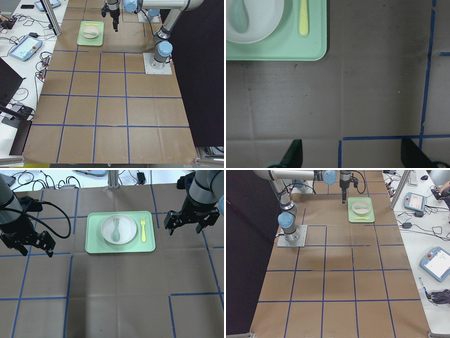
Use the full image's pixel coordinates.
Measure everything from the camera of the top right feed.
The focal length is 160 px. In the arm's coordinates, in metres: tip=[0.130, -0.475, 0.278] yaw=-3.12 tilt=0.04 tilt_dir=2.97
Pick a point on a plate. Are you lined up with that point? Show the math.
Plate: at (261, 21)
Going straight down, the gripper lands at: (339, 93)
Error right in the image: about -0.186 m
Error up in the image: about 0.187 m
Image right, in the arm's axes = (cos(yaw), sin(yaw)) = (cos(-3.12), sin(-3.12)) = (-1.000, -0.022)
Image up, in the arm's axes = (-sin(yaw), cos(yaw)) = (0.022, -1.000)
Move = error right * image right + error up * image up = -0.186 * (-1.000, -0.022) + 0.187 * (0.022, -1.000) = (0.190, -0.183) m
New position = tip + move = (0.130, -0.475) + (0.190, -0.183) = (0.320, -0.658) m
Distance to move = sqrt(0.190^2 + (-0.183)^2) = 0.264 m
Lined up (within 0.02 m)? 0.264 >= 0.02, so no
